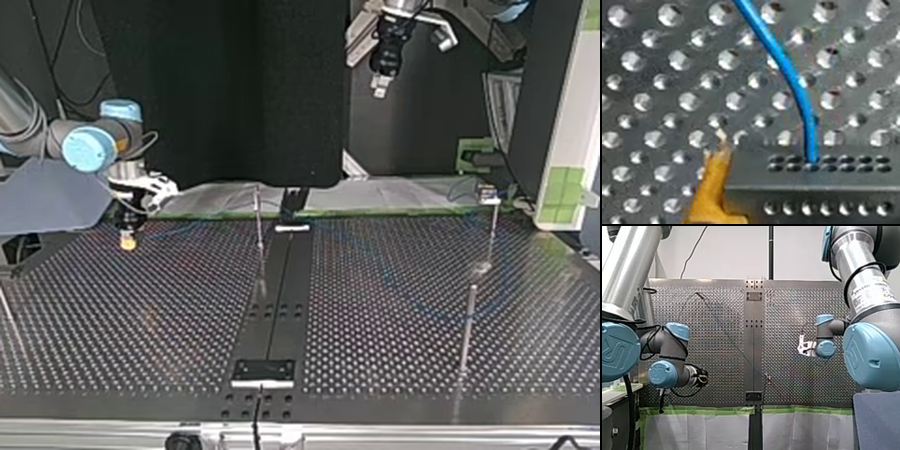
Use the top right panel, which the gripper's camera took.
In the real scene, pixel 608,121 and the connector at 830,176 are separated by 6.7in, point to point.
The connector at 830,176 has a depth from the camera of 4.5in.
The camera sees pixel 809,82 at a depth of 9.4in.
